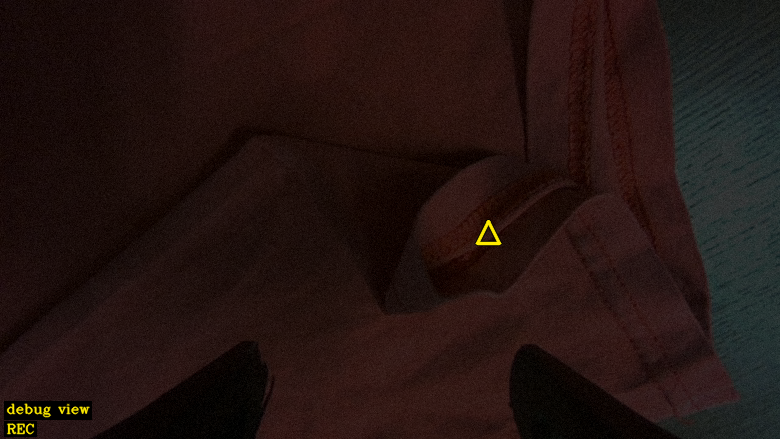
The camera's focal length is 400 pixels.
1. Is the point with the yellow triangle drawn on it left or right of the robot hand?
right
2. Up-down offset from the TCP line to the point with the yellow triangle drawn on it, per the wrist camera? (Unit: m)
0.019m up
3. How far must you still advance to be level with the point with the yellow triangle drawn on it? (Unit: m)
about 0.033m
